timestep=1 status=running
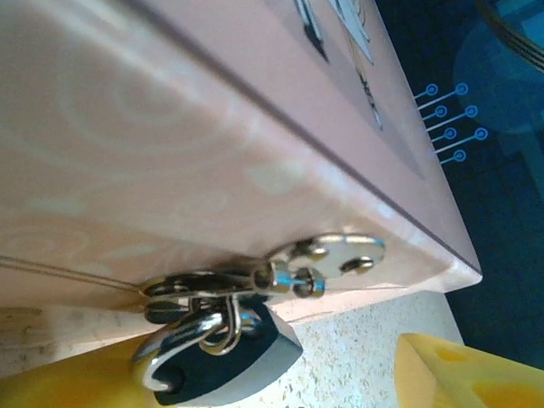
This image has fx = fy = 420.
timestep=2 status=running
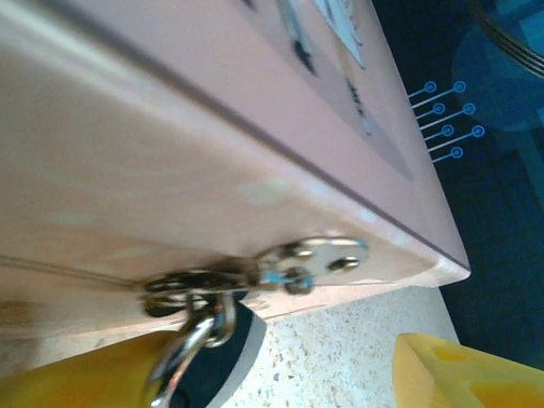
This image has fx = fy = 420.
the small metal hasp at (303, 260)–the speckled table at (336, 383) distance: 6.7 inches
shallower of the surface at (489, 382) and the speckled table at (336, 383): the surface at (489, 382)
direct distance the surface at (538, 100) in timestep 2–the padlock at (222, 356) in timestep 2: 26.0 inches
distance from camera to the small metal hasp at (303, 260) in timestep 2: 2.9 inches
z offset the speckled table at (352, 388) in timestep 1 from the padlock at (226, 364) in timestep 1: 6.0 inches
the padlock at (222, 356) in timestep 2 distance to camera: 3.3 inches
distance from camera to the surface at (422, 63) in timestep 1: 25.4 inches
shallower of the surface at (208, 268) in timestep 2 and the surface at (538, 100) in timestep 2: the surface at (208, 268) in timestep 2
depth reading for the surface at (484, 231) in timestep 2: 24.6 inches
